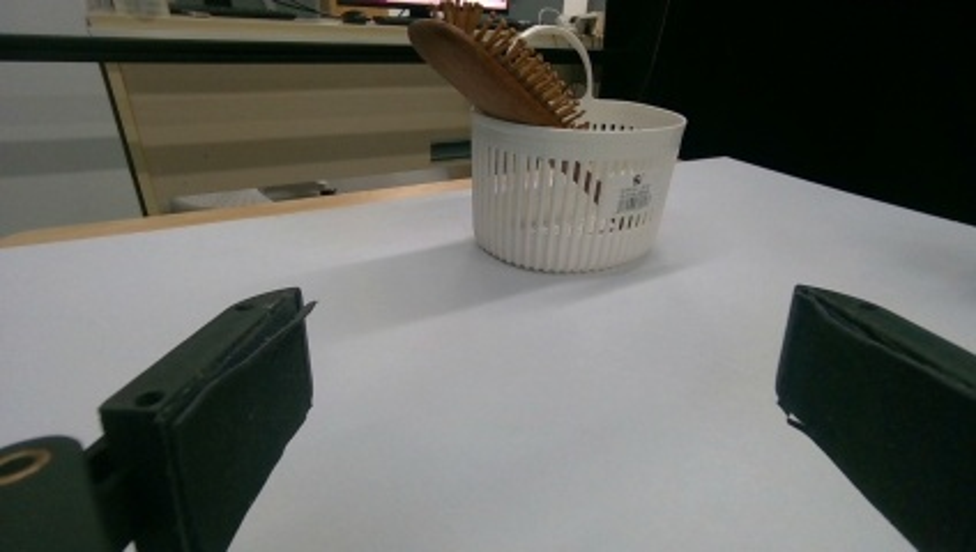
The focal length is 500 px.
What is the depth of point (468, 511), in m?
0.181
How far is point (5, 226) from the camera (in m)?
1.126
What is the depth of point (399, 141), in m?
1.541
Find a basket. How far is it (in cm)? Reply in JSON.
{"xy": [572, 185], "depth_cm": 31.7}
